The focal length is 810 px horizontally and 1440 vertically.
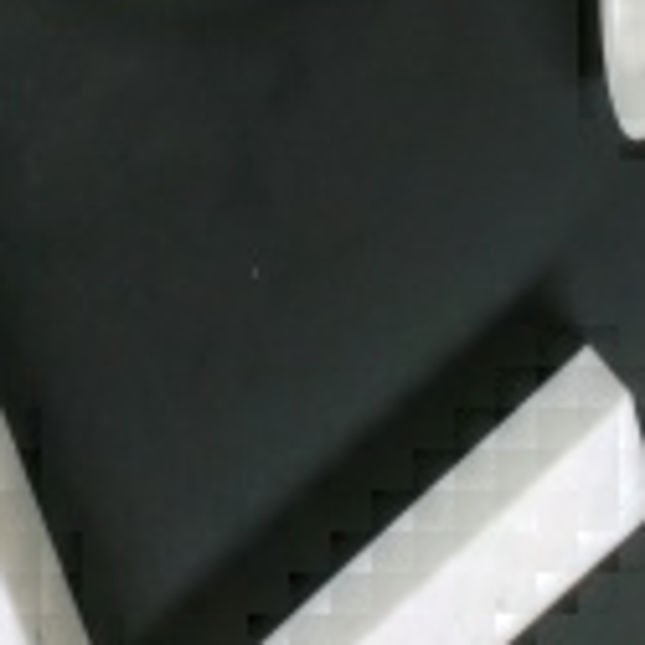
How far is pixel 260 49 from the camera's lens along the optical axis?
0.22 meters

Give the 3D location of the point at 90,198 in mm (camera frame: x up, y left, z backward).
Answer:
(18, 61, -222)

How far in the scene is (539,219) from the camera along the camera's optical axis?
230mm

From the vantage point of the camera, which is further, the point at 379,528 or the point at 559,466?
the point at 379,528

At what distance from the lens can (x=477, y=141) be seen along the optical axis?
0.23 m

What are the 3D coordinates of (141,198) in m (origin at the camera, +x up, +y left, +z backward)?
(0.019, 0.048, -0.223)

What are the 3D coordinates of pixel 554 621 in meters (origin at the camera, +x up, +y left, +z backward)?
(-0.052, -0.072, -0.247)

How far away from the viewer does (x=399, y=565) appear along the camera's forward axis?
8.76 inches

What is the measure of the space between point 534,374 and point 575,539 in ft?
0.11

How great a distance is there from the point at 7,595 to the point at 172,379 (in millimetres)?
52

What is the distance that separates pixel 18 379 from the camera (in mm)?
227

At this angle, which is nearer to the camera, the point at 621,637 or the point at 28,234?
the point at 28,234

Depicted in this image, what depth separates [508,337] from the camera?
234 millimetres

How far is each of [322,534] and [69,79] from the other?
0.10m

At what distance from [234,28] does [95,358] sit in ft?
0.21

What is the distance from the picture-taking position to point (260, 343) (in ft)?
0.75

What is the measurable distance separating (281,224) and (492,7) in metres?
0.07

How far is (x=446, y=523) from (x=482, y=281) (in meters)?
0.04

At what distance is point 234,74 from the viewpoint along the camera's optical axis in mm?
220

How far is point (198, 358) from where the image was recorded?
229 millimetres

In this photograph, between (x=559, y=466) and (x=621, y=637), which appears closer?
(x=559, y=466)
